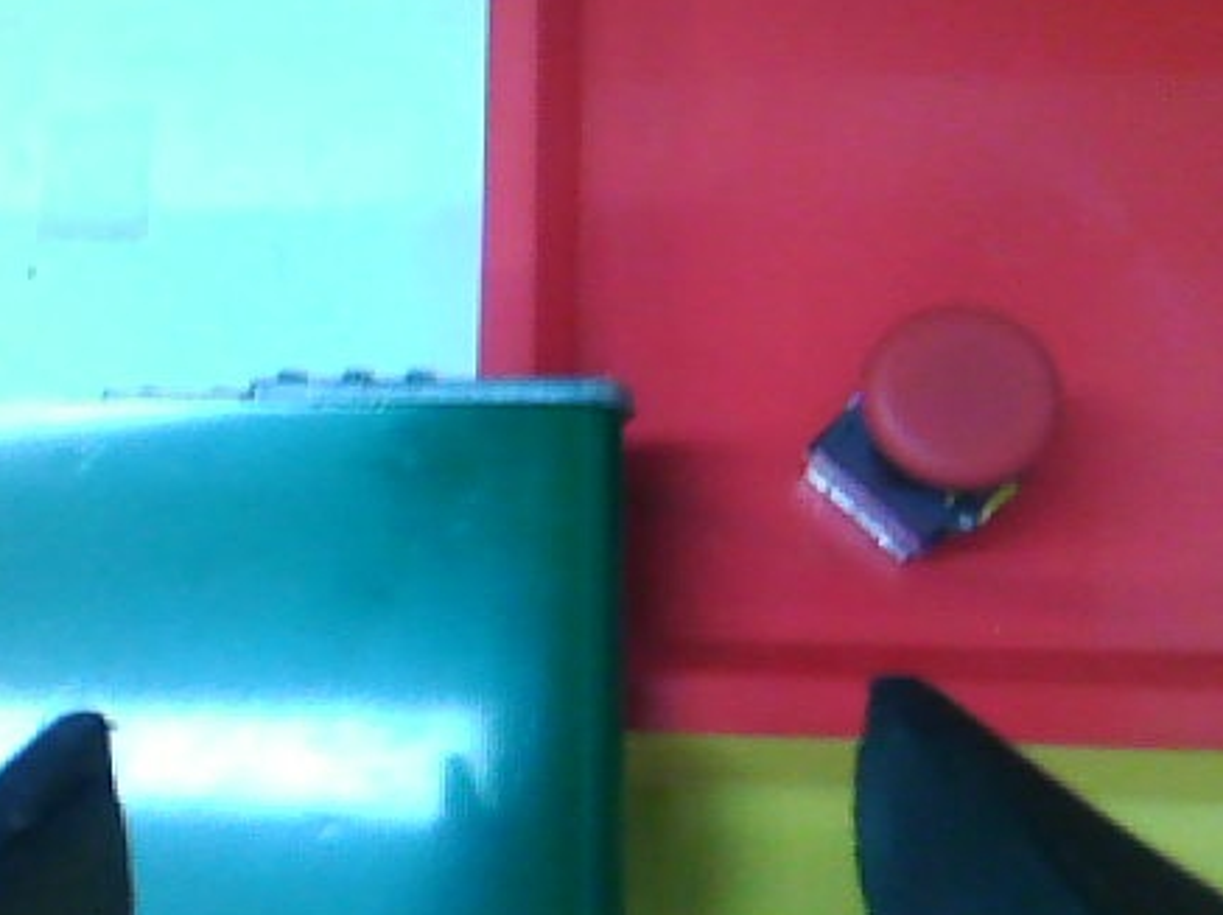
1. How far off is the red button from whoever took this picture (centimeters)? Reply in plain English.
Close to 27.0 centimeters.
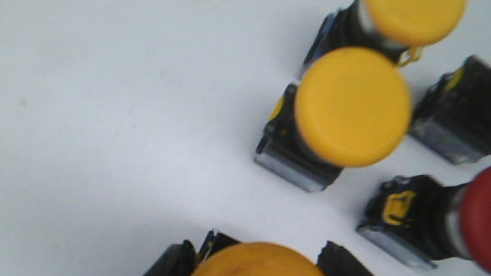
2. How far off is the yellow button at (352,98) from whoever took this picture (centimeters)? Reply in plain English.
Close to 13.4 centimeters.
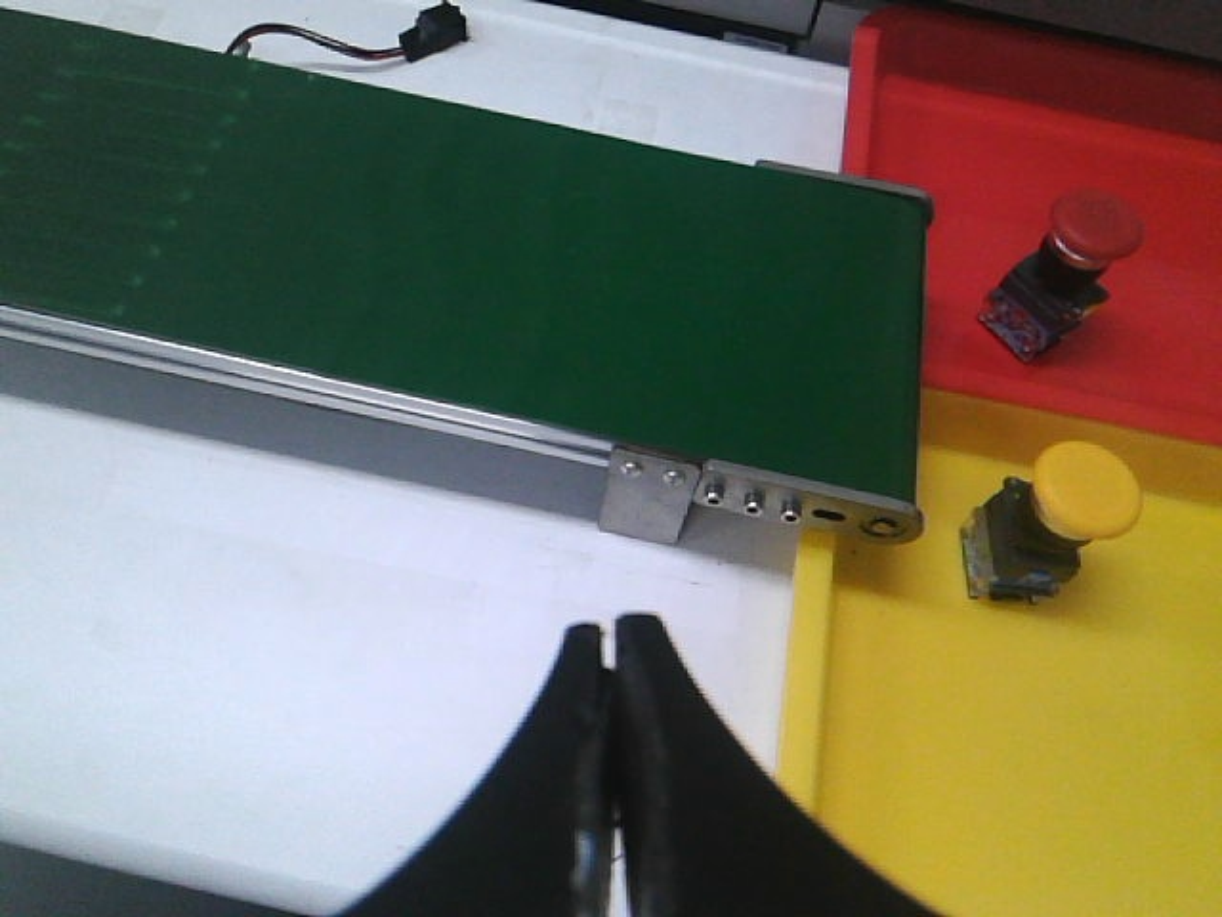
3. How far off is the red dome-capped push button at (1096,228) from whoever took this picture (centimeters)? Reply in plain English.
Close to 39.2 centimeters.
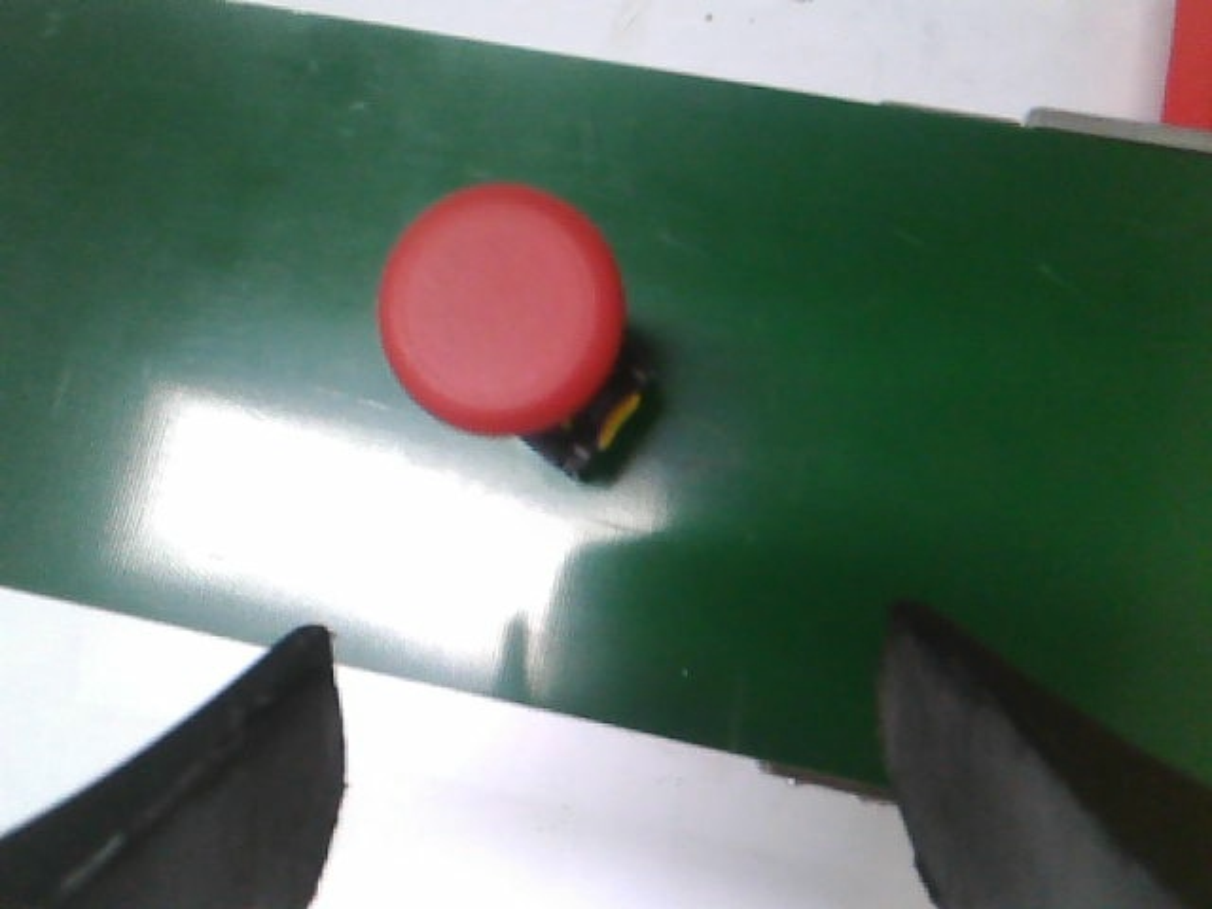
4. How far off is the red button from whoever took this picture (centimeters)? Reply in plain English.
Close to 13.5 centimeters.
